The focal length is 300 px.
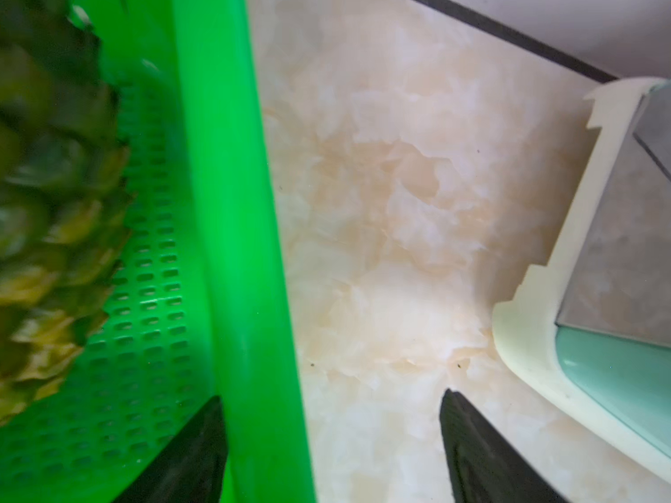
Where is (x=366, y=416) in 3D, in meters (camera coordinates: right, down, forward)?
(0.017, 0.082, 0.163)

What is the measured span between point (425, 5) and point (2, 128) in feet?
0.700

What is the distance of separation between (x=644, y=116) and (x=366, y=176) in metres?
0.146

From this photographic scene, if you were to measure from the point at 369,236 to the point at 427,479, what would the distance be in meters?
0.128

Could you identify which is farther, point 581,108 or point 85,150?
point 581,108

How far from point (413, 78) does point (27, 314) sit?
198mm

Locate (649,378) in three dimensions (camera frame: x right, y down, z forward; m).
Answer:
(0.111, 0.042, 0.107)

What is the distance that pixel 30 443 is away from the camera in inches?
5.16

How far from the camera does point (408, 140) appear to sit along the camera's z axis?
6.91 inches

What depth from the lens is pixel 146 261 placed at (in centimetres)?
14.3

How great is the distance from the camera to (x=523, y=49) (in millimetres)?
195

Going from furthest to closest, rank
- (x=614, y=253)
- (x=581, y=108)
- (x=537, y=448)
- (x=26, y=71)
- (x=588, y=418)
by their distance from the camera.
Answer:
(x=581, y=108) → (x=537, y=448) → (x=588, y=418) → (x=614, y=253) → (x=26, y=71)

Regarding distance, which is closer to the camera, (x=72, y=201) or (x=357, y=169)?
(x=72, y=201)

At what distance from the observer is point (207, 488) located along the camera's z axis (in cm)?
8.2

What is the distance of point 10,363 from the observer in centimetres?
8.3

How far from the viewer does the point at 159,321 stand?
143mm

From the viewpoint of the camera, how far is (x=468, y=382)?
6.81 inches

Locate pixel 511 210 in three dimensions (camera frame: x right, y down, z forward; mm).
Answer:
(109, -24, 184)

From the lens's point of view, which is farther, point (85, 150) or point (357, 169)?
point (357, 169)

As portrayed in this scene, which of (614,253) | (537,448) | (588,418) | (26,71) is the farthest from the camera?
(537,448)

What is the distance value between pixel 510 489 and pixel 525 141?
0.188m

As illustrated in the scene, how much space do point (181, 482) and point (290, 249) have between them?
105 millimetres

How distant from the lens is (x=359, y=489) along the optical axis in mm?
161
